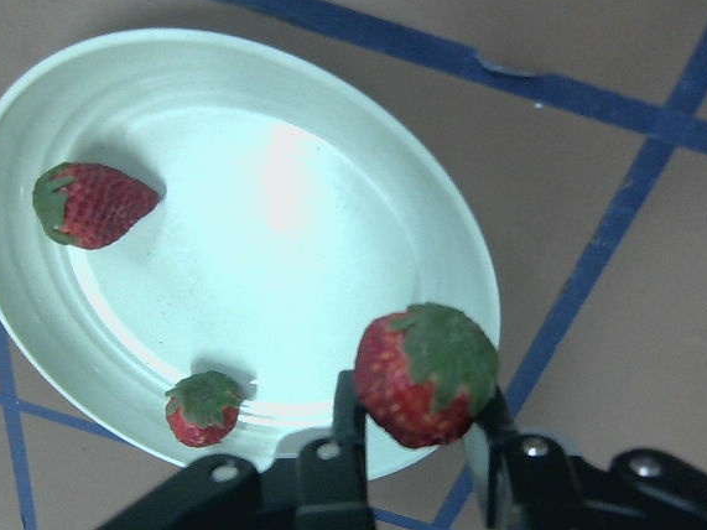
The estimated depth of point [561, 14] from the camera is 0.16m.
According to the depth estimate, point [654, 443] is 0.25m from the camera.
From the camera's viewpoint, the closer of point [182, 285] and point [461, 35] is point [461, 35].
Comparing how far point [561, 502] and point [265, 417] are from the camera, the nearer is point [561, 502].
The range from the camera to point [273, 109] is 0.19m.
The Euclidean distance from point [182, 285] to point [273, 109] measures 0.09m.
